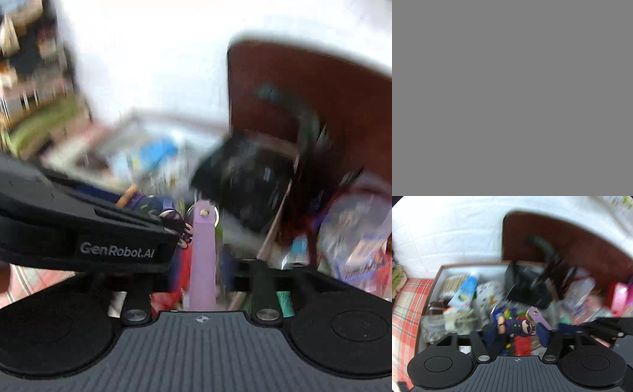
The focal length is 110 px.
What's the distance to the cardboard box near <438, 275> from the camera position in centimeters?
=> 24.5 centimeters, roughly.
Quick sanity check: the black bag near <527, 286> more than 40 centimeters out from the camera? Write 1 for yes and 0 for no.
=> 0
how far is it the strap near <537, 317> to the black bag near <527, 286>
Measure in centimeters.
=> Estimated: 8.3 centimeters.
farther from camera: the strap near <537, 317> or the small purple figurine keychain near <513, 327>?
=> The strap, I'd say.
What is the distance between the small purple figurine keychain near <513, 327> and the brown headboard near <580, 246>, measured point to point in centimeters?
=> Around 26.6 centimeters, point to point.
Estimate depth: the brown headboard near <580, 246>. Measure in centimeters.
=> Looks like 24.1 centimeters.
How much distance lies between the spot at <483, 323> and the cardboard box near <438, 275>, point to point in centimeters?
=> Roughly 18.8 centimeters in a straight line.
